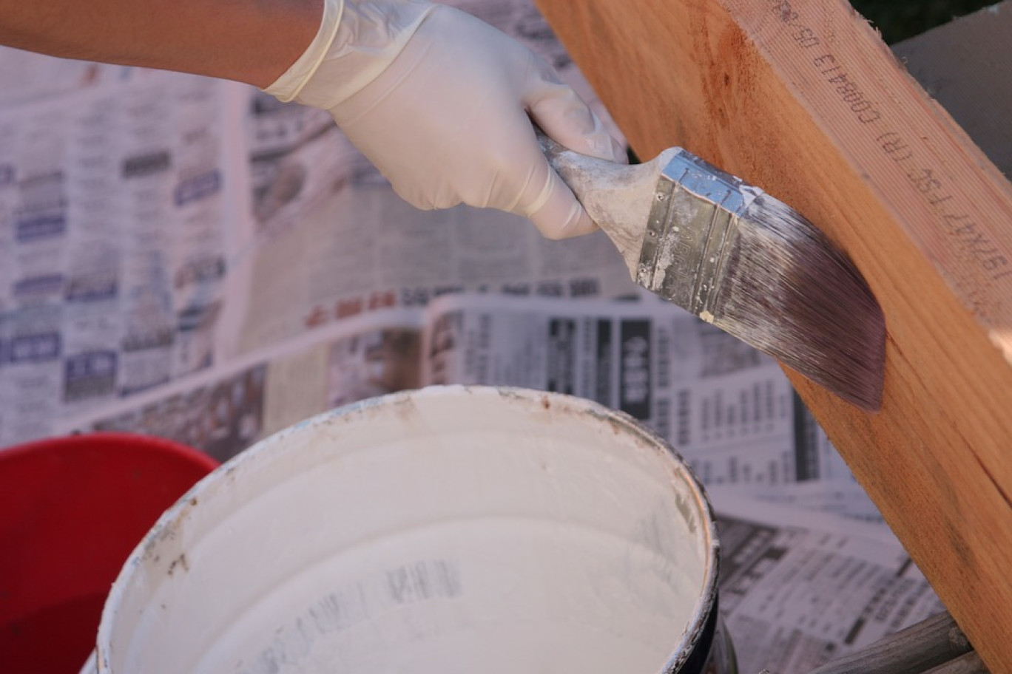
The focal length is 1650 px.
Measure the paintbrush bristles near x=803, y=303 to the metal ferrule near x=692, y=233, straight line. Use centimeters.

7.7 centimeters

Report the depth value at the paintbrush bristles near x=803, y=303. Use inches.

36.1 inches

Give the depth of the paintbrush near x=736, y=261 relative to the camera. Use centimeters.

93.2 centimeters

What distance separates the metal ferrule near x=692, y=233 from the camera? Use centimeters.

94.6 centimeters

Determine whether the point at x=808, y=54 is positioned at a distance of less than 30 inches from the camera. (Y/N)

N

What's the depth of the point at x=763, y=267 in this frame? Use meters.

0.919 meters

